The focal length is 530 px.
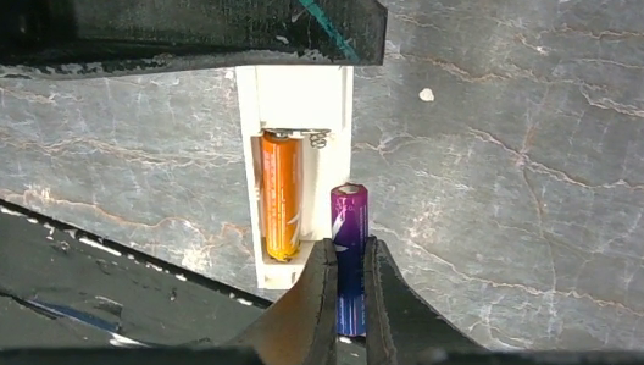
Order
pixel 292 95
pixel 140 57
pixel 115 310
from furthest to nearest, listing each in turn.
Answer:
pixel 115 310 → pixel 292 95 → pixel 140 57

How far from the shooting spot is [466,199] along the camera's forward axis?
269 millimetres

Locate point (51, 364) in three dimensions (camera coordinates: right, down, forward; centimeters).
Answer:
(-1.7, 1.1, 3.4)

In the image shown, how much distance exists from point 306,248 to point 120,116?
0.173 metres

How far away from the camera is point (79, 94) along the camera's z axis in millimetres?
289

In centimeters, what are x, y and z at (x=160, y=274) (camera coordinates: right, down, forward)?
(-9.8, 5.6, 32.7)

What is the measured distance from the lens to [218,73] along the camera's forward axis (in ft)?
0.881

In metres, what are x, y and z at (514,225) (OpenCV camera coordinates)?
(0.101, 0.022, 0.269)

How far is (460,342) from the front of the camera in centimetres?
8.0

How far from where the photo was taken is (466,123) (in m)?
0.253

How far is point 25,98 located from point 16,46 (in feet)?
0.706

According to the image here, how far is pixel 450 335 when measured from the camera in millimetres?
81

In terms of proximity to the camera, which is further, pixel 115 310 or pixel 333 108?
pixel 115 310

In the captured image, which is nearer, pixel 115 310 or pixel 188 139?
pixel 188 139

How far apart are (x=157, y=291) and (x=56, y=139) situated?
0.348 ft

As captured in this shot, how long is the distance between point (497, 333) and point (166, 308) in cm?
20.2

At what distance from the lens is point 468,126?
0.831 ft

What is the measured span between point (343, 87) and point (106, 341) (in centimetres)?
29.2

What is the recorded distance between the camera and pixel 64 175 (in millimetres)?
312

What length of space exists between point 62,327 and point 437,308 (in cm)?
24.4

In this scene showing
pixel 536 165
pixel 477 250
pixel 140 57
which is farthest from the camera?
pixel 477 250

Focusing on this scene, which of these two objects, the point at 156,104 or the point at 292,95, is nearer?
the point at 292,95

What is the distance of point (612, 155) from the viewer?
0.245 m
